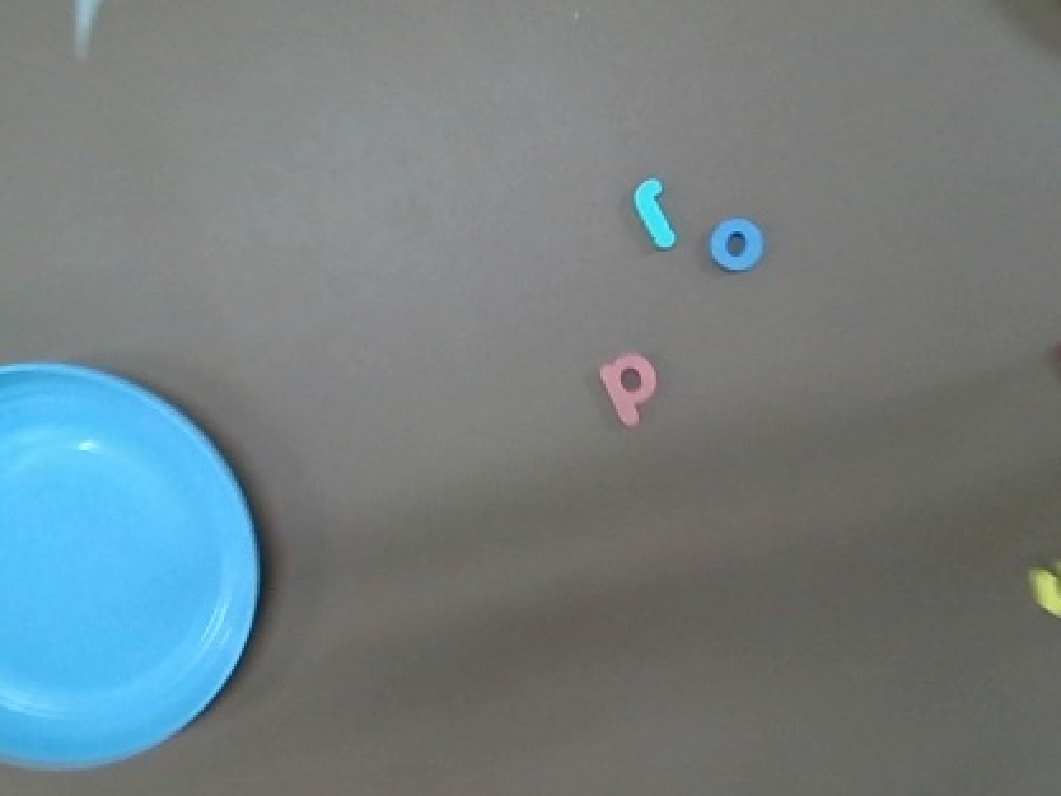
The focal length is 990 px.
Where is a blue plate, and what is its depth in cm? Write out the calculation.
Location: (49, 576)
Opposite edges: (48, 364), (48, 766)
Size in pixels = 766 - 364 = 402 px
True size ≈ 19.9 cm
Depth = focal length × true size / size in pixels = 990 × 19.9 / 402 = 49.0 cm
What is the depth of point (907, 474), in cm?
50.2
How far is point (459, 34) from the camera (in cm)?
46.4
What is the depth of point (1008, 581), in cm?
51.1
